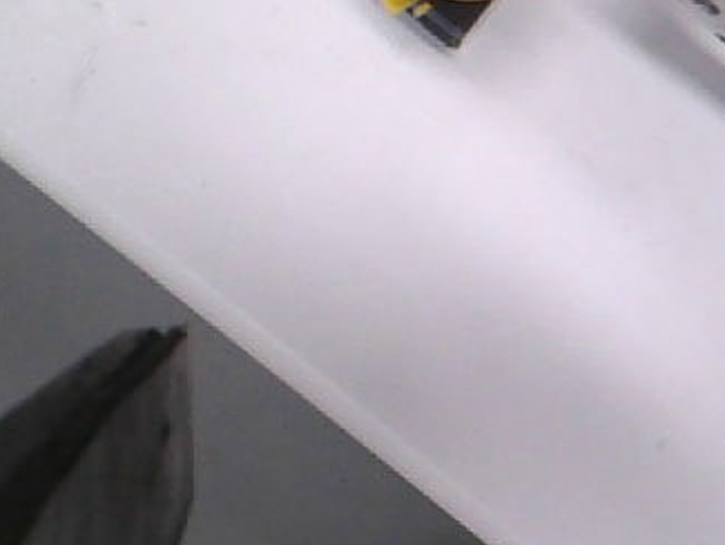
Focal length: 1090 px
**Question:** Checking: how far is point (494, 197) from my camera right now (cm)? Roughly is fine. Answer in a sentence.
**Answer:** Point (494, 197) sits 28 cm from the camera.

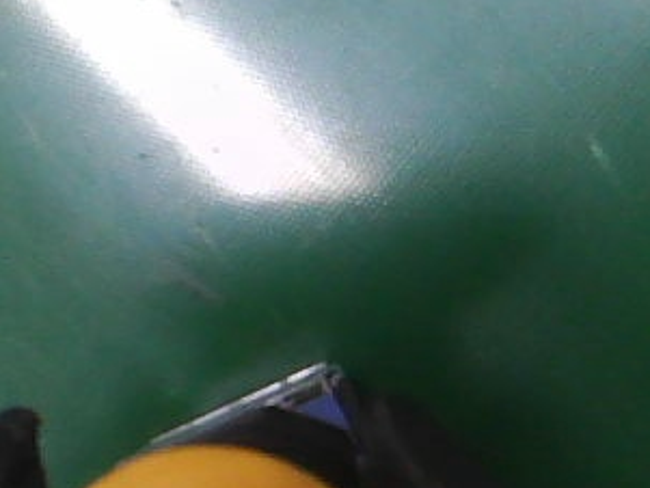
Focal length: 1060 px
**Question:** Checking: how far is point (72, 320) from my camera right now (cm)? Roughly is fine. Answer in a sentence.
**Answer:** Point (72, 320) sits 17 cm from the camera.

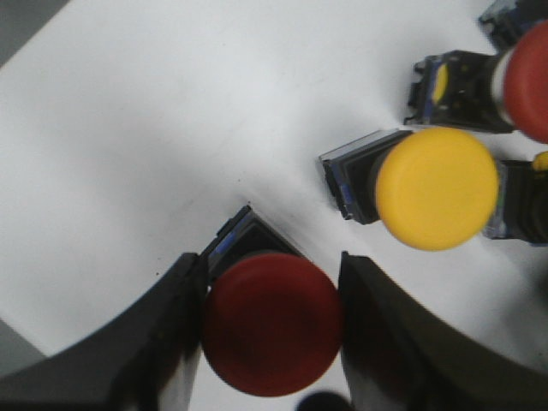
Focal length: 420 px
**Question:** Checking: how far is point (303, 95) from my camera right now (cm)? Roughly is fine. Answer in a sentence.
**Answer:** Point (303, 95) sits 19 cm from the camera.

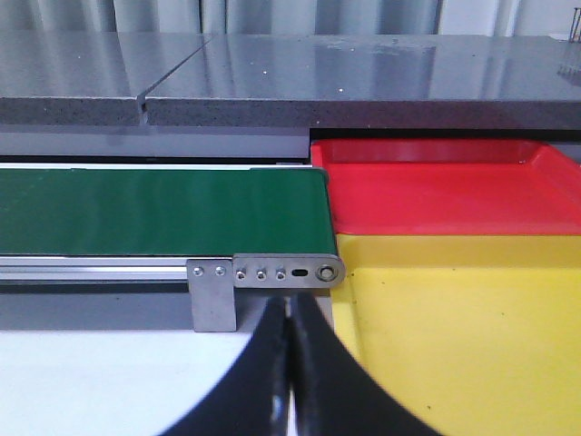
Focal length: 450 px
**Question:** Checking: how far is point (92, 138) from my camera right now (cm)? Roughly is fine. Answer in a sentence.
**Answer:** Point (92, 138) sits 63 cm from the camera.

